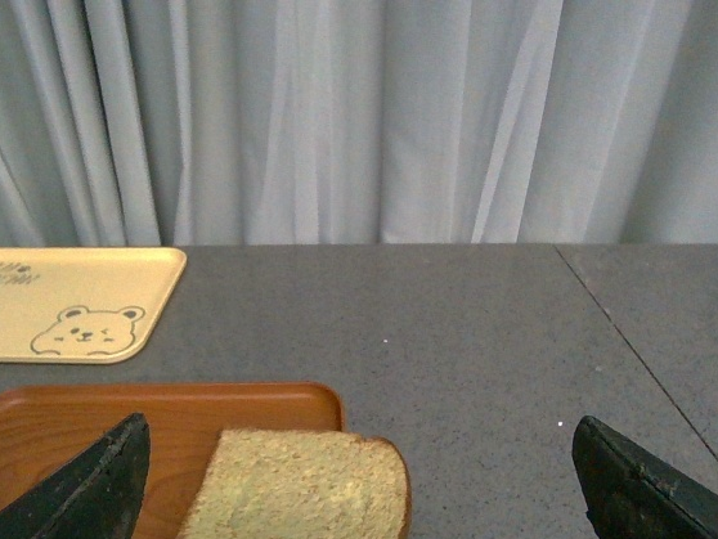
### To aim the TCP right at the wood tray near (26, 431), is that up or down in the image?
down

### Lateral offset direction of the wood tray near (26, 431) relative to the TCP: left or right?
left

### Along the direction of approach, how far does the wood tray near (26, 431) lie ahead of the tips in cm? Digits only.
23.8

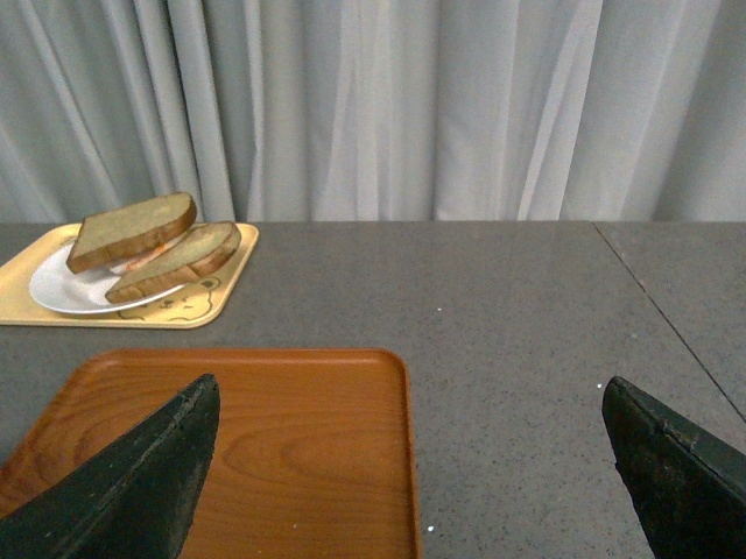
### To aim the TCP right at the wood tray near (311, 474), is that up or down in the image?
down

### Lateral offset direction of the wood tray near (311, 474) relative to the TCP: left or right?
left

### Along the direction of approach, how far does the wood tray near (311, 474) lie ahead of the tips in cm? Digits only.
15.1

